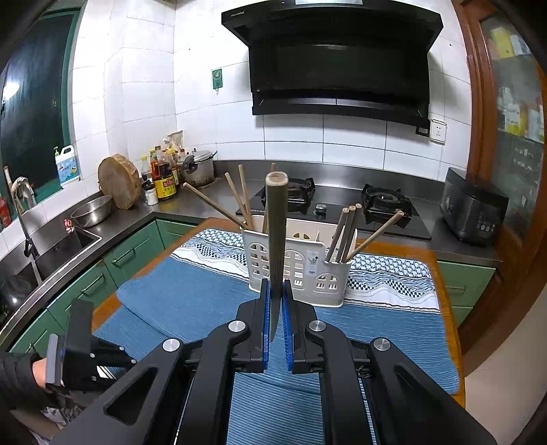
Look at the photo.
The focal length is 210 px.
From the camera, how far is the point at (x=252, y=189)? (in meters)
1.061 m.
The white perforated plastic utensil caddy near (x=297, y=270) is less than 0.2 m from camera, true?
No.
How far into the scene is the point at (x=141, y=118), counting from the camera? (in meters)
0.929 m.
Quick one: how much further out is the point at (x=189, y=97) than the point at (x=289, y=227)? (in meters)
0.704 m.
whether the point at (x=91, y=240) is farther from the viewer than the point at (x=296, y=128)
No.
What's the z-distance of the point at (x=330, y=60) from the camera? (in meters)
0.694 m.
